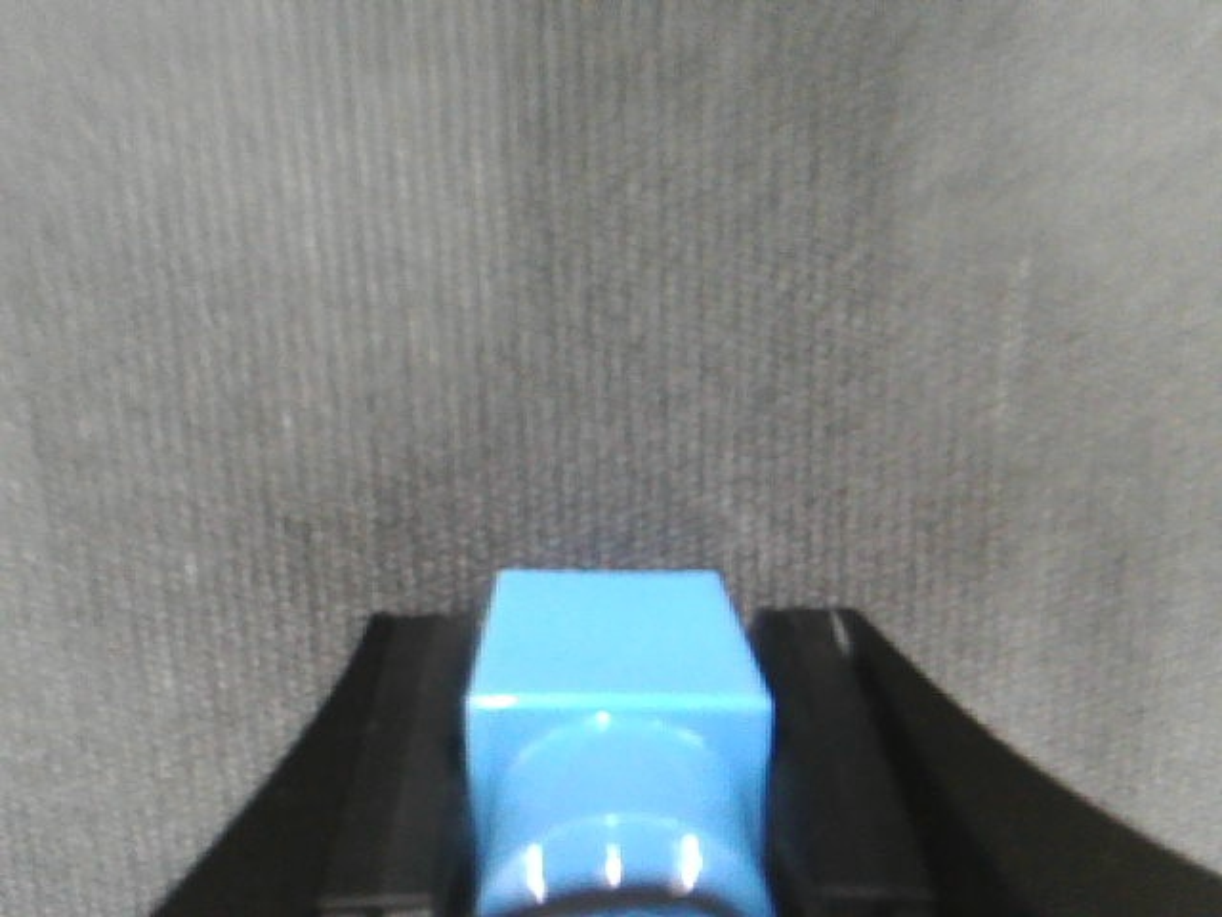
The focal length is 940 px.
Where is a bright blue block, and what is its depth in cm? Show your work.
Position in the image: (611, 734)
Endpoints: (464, 744), (770, 744)
Apparent span = 770 - 464 = 306 px
Physical span ~ 2.8 cm
Distance from the camera = focal length * physical span / apparent span = 940 * 2.8 / 306 = 8.6 cm
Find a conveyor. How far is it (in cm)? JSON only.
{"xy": [611, 287], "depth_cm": 13.9}
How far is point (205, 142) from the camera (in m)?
0.13
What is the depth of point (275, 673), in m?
0.15
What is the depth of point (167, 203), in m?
0.14
